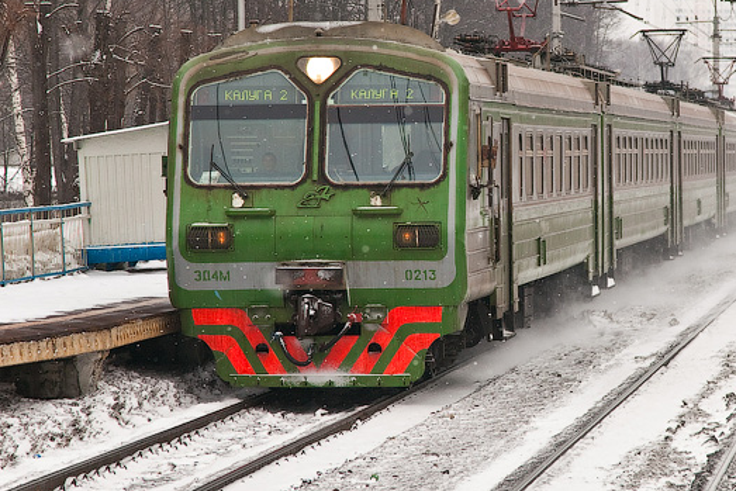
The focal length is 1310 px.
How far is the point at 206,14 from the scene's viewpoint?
128ft

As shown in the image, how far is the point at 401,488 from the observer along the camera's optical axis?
867cm

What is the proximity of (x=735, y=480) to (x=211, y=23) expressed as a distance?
107 ft

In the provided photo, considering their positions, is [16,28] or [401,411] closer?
[401,411]

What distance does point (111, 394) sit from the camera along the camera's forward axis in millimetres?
11828

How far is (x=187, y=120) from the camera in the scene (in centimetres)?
1170

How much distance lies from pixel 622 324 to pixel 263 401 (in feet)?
20.2

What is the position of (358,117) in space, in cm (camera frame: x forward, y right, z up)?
(1145, -8, 111)

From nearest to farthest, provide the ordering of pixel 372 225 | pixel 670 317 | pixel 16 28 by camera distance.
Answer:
pixel 372 225, pixel 670 317, pixel 16 28

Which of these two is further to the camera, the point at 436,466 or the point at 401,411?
the point at 401,411

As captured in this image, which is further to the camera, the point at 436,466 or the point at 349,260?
the point at 349,260

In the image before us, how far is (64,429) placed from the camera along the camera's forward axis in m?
10.7

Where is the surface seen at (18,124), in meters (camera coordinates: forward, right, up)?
(32.69, -8.41, 2.94)

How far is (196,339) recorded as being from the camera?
40.8 ft

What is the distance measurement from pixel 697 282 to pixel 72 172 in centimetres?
1759

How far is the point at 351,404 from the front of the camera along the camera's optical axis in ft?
38.9

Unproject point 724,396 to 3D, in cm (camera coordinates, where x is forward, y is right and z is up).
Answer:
(1172, 322, -137)

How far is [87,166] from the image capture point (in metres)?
19.0

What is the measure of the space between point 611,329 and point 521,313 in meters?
2.49

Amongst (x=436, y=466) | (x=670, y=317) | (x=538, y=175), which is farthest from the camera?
(x=670, y=317)

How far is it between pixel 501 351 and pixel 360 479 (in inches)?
232

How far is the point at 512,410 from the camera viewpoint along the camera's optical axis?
11236 mm

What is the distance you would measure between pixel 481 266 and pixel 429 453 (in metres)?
2.75
